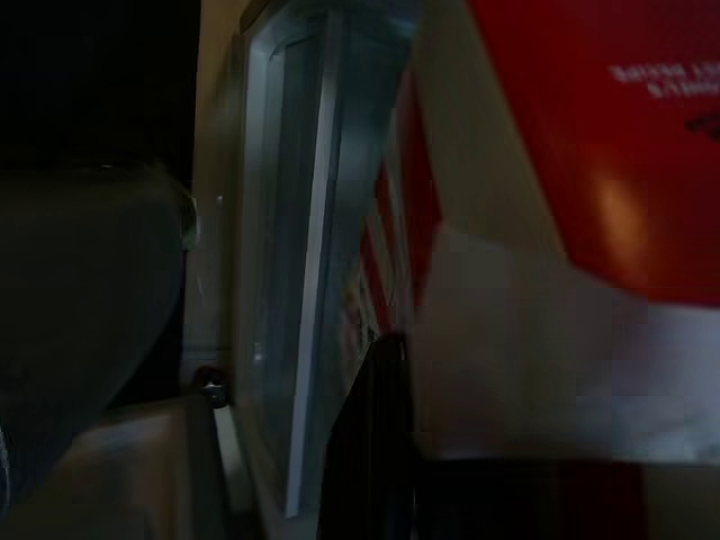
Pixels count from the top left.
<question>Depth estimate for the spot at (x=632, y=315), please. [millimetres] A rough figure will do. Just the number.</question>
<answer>63</answer>
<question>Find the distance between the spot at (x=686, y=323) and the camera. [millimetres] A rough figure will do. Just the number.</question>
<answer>63</answer>
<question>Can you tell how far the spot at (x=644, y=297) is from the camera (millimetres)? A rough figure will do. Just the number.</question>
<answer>62</answer>
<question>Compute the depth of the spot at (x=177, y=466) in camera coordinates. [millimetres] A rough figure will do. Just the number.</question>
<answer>457</answer>
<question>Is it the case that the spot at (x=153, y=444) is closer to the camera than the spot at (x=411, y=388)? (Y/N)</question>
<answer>N</answer>
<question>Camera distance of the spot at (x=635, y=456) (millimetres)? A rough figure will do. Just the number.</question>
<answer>62</answer>
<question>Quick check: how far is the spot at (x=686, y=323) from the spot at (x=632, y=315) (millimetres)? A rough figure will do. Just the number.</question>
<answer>8</answer>
